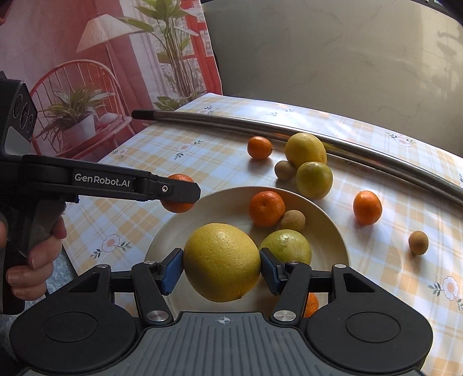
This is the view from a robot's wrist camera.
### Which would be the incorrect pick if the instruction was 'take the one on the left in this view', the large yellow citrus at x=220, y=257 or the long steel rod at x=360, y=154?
the long steel rod

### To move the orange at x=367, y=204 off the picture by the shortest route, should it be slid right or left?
right

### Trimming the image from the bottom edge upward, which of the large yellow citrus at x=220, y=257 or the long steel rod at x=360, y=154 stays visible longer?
the long steel rod

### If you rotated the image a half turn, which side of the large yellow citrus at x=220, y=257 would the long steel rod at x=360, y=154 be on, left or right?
left

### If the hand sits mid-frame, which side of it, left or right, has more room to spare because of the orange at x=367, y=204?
left

